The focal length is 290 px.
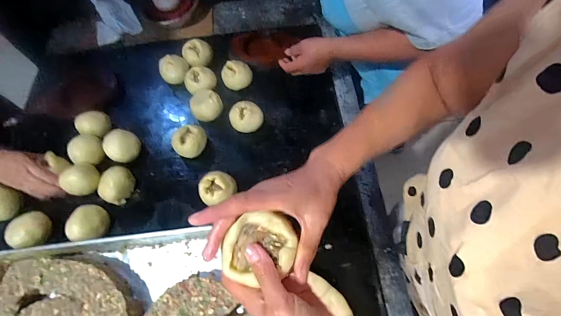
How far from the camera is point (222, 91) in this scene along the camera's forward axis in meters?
0.756

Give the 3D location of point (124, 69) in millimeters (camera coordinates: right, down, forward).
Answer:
(-444, -251, 814)

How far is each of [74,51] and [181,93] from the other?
1.256 feet

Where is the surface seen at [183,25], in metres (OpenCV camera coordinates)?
(-0.295, -0.402, 0.869)

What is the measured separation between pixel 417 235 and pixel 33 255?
70.7 cm

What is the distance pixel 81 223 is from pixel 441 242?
64.2 centimetres

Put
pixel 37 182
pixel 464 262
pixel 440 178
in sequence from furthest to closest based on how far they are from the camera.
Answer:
pixel 37 182 → pixel 440 178 → pixel 464 262

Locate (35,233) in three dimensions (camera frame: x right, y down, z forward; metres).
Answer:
(-0.511, 0.158, 0.596)

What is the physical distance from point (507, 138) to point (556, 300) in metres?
0.111

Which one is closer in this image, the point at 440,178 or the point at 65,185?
the point at 440,178

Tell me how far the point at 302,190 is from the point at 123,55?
797 mm

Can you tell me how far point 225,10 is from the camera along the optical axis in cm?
92.1

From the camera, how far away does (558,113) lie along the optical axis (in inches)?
7.20

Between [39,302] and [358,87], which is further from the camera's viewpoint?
[358,87]

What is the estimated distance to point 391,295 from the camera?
0.545 m

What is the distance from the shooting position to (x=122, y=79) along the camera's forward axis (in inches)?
31.76

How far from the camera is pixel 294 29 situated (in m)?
0.852

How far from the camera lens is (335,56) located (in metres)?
0.589

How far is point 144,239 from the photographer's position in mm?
567

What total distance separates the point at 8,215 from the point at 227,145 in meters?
0.502

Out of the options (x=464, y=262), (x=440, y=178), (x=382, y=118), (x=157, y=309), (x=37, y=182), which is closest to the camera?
(x=464, y=262)

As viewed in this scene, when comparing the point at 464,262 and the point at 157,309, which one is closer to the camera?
the point at 464,262

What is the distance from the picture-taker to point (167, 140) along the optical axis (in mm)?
726
